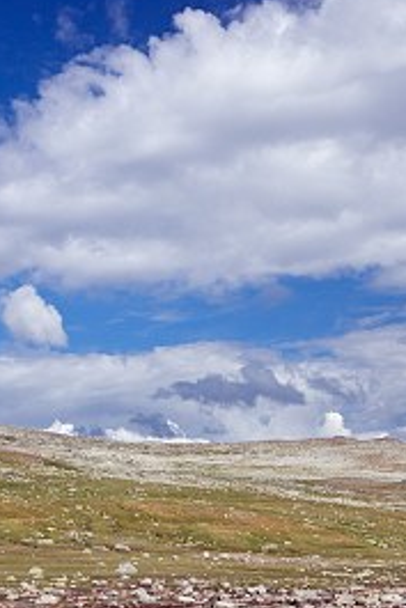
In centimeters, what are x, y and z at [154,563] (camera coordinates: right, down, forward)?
(-423, 2288, 7660)

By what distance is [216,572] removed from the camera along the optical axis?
72717 mm

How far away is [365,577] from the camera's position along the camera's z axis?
72.3 metres

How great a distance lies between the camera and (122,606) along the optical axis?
5160 centimetres

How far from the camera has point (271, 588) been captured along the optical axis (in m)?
63.3

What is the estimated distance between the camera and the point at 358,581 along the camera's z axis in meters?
69.1

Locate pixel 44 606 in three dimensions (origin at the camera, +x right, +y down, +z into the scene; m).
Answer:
(-9.28, 17.83, 50.94)

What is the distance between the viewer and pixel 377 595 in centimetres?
5959

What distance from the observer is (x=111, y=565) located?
73530mm

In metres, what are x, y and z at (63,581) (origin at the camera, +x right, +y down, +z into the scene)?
(-9.98, 19.91, 62.20)

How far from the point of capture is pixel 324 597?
5814 cm

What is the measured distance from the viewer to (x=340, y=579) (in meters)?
70.0
